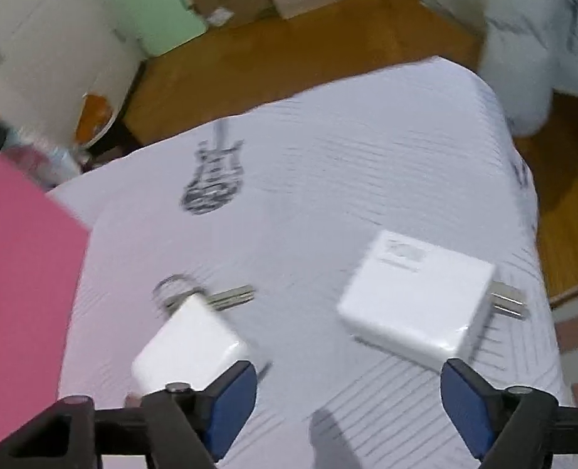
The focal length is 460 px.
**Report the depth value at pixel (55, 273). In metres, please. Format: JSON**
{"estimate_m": 0.33}

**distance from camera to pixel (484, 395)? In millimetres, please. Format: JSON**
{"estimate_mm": 95}

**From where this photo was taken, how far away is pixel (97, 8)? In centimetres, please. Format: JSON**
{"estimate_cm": 214}

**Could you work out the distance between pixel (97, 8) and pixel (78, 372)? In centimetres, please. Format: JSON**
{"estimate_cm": 243}

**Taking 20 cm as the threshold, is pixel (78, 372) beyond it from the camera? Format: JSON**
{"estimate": true}

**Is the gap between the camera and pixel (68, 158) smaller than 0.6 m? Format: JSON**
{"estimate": false}

